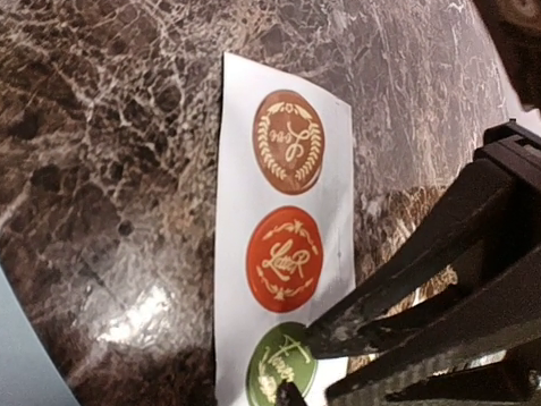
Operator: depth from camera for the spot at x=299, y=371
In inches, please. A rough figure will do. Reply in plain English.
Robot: I'd say 5 inches.
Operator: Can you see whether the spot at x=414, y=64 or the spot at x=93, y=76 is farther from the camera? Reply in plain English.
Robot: The spot at x=414, y=64 is the more distant one.
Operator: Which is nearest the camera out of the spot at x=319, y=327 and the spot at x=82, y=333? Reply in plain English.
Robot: The spot at x=82, y=333, by the look of it.
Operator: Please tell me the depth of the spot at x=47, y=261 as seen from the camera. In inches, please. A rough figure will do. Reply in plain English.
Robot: It's about 3 inches away.
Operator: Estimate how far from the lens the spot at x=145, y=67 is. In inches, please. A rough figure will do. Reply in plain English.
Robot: Estimated at 3 inches.
